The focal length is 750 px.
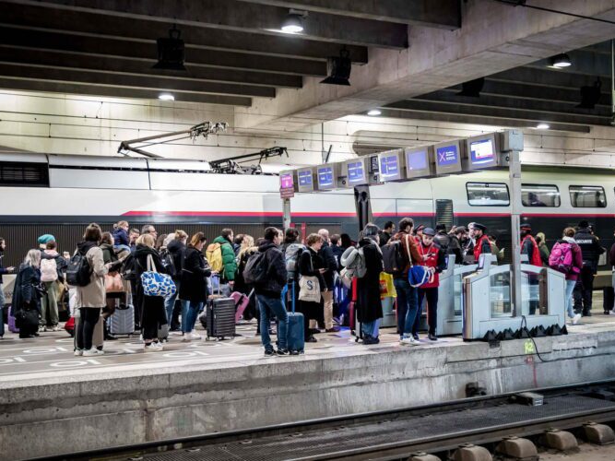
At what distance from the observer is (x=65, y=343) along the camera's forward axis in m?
12.2

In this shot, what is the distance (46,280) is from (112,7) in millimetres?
5050

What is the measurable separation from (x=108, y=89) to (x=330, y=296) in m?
11.1

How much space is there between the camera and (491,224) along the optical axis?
2179 centimetres

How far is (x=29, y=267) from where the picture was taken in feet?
41.9

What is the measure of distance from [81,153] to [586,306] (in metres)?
14.5

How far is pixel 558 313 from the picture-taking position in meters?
11.8

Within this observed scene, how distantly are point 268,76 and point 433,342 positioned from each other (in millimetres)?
10869

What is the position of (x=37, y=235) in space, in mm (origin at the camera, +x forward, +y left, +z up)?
(16015, 5753, -108)

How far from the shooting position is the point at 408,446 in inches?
300

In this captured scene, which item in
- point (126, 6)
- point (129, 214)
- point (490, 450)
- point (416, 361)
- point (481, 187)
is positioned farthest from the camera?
point (481, 187)

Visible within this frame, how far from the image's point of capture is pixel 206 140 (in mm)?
23980

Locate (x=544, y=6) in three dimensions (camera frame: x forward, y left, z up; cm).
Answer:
(1315, -417, 393)

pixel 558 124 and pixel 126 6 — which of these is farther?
pixel 558 124

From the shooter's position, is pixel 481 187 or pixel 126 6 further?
pixel 481 187

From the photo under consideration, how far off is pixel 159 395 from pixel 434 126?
2184cm

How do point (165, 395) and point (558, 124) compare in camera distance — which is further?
point (558, 124)

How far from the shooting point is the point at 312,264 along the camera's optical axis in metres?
11.1

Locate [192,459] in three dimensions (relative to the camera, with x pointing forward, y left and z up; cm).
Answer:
(752, 115, -230)

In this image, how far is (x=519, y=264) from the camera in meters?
10.9

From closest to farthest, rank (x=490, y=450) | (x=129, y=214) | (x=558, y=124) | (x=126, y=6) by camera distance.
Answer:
(x=490, y=450)
(x=126, y=6)
(x=129, y=214)
(x=558, y=124)

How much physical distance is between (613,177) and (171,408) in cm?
1997

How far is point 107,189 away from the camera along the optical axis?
17006mm
